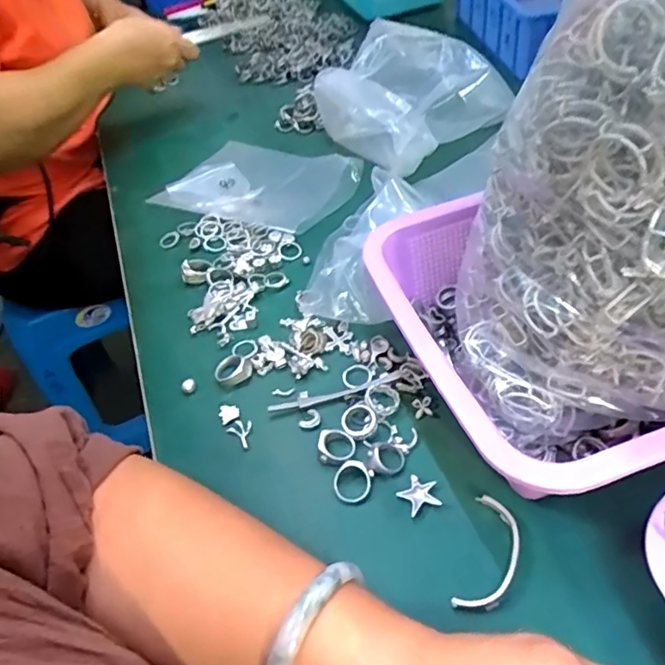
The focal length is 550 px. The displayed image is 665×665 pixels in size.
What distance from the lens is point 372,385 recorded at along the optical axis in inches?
15.26

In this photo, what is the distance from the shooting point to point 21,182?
69.2cm

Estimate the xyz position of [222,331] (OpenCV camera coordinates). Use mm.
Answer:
(-89, -1, 444)

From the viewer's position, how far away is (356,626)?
0.23 metres

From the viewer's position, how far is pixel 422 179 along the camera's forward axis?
1.871 ft

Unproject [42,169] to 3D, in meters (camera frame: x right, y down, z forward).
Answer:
(-0.361, -0.203, 0.684)

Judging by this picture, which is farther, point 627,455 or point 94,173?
point 94,173

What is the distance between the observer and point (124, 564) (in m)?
0.26

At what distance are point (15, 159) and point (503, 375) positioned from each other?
584 millimetres

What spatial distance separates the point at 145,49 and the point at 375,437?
0.52 metres

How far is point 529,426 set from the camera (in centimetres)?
30.2

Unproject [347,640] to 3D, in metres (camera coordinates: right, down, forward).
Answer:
(0.006, 0.126, 0.224)

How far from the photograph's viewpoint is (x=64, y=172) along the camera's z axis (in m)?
0.75

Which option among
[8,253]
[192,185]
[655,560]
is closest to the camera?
[655,560]

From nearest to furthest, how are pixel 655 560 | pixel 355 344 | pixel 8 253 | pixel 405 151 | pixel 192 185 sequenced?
pixel 655 560, pixel 355 344, pixel 405 151, pixel 192 185, pixel 8 253

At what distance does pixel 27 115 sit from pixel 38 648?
0.54 metres

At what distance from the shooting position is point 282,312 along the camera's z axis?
45.0cm

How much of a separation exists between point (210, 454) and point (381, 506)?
12.1 centimetres

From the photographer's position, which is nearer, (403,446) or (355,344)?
(403,446)

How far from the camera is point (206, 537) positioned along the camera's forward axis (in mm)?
265

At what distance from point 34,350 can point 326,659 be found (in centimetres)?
88.6

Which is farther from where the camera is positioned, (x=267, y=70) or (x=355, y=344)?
(x=267, y=70)

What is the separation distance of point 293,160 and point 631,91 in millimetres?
453
